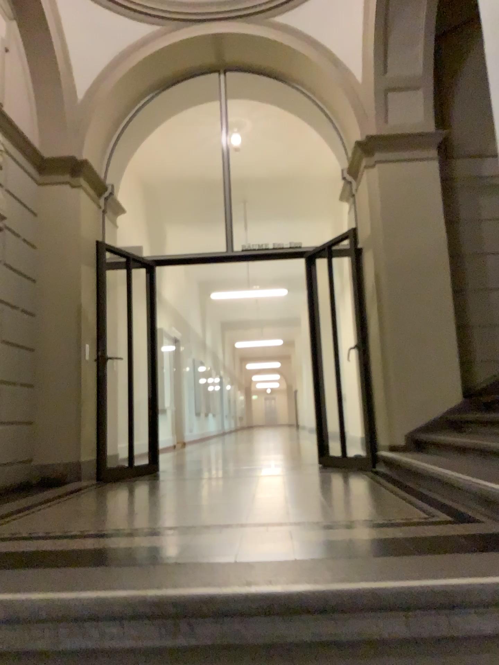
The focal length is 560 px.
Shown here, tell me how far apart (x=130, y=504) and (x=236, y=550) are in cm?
141

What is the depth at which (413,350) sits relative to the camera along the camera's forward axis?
194 inches

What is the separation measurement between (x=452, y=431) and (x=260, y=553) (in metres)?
2.84

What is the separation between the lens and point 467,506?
2436 mm

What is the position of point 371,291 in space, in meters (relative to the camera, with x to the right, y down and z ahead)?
(1.08, -0.35, 4.99)

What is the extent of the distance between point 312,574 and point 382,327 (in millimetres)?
3555

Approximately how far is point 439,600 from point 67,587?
3.42 ft

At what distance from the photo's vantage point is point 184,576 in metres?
1.69

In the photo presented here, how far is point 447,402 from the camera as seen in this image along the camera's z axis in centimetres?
486

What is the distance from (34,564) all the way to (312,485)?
2.05 m

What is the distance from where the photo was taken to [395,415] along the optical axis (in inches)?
193

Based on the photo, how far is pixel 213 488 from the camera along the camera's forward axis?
372cm

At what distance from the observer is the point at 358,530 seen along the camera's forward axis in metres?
2.26

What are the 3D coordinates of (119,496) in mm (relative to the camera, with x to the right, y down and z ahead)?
(-842, 1064, 3604)

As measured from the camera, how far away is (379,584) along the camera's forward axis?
150cm

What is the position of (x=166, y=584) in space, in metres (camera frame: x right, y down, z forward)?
(-0.24, 0.73, 1.60)

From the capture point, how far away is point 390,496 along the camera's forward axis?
3.06 meters
